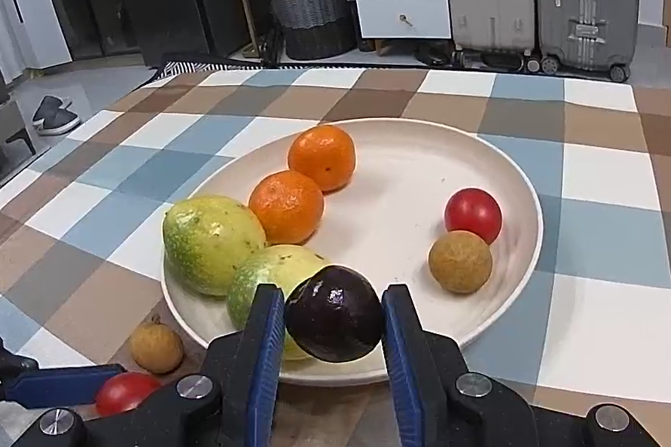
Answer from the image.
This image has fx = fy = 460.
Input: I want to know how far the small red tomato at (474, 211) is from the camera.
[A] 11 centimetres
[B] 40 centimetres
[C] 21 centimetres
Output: C
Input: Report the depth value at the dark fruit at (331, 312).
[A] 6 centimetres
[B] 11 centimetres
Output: B
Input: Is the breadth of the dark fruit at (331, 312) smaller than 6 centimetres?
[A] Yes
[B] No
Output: A
